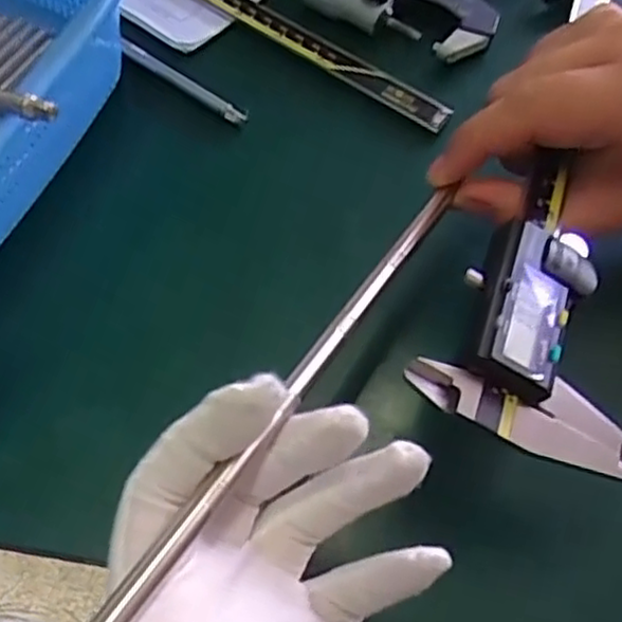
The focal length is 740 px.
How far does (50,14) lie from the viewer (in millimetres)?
375

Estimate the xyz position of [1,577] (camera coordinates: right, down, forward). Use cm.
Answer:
(-11.1, 9.5, 25.4)

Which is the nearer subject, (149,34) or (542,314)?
(542,314)

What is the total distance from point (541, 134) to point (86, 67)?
0.216 m

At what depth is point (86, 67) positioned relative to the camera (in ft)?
1.176

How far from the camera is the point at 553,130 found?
10.17 inches

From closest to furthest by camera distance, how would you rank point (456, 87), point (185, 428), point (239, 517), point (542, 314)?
point (185, 428), point (239, 517), point (542, 314), point (456, 87)

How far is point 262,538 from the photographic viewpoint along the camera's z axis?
0.214 metres

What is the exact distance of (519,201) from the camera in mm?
277

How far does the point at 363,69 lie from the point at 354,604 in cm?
26.4

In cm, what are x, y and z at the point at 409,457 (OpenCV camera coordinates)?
(2.7, 4.1, 20.3)

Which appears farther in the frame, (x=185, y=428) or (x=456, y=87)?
(x=456, y=87)

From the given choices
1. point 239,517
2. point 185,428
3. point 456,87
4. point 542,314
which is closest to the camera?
point 185,428

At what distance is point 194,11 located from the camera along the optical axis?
39.3 centimetres

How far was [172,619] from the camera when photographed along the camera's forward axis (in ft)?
0.574

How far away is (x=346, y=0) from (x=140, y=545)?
298 millimetres

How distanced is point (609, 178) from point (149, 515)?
0.641 ft

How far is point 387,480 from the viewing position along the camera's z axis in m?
0.203

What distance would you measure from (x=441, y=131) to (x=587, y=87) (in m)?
0.120

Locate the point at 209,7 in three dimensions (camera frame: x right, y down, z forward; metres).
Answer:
(-0.052, -0.153, 0.393)

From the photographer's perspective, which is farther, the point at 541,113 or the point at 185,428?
the point at 541,113

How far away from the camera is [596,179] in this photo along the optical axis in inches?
10.66

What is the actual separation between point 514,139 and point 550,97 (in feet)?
0.054
